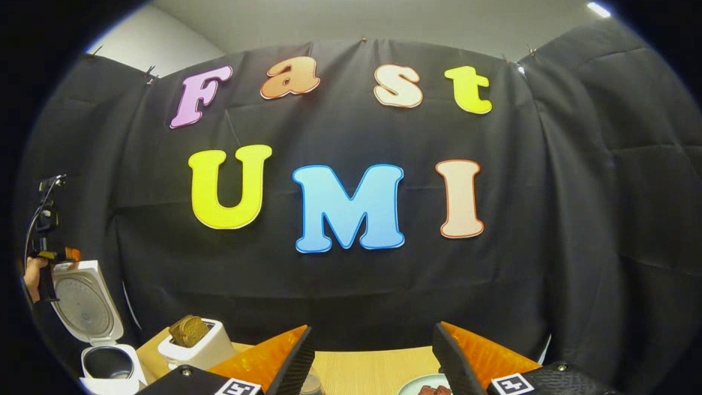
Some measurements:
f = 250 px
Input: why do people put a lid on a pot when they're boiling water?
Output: the lid keeps heat in, so the water boils faster.
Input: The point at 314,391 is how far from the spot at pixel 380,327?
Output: About 0.462 metres
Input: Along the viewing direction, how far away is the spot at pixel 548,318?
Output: About 0.633 metres
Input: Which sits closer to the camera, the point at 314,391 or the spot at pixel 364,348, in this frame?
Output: The point at 314,391
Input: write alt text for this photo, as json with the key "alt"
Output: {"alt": "wide-angle view of colourful letters on a black curtain above a table, with two orange gripper fingers at the bottom"}
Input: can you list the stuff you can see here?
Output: there's a black curtain with colourful letters, a white toaster with something brown in it, a white appliance with its lid open, a plate with reddish-brown food, a wooden table and a gripper with orange fingers.
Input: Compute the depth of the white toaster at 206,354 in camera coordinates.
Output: About 0.405 metres
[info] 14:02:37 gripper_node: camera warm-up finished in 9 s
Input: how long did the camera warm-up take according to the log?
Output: the camera warm-up took 9 s.
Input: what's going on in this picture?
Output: a gripper with two orange fingers is held over a wooden table with a few kitchen things on it, in front of a black curtain with colourful letters spelling "fast umi".
